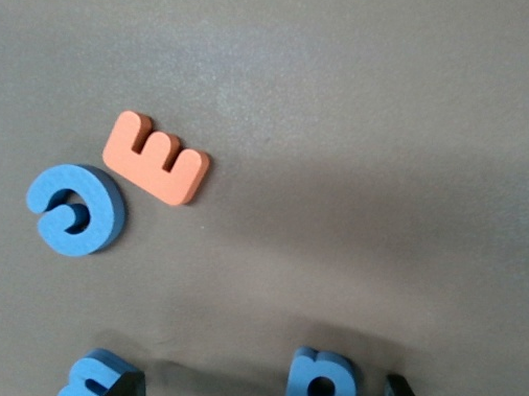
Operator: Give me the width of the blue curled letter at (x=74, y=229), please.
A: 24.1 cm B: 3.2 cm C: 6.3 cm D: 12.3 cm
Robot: B
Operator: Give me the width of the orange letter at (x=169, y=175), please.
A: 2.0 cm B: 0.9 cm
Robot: A
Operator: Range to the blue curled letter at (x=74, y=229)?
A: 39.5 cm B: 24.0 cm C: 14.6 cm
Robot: C
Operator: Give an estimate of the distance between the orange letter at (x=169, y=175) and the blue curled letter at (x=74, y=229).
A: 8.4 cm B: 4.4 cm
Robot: B
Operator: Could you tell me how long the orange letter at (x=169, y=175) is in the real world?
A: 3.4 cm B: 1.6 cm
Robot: A
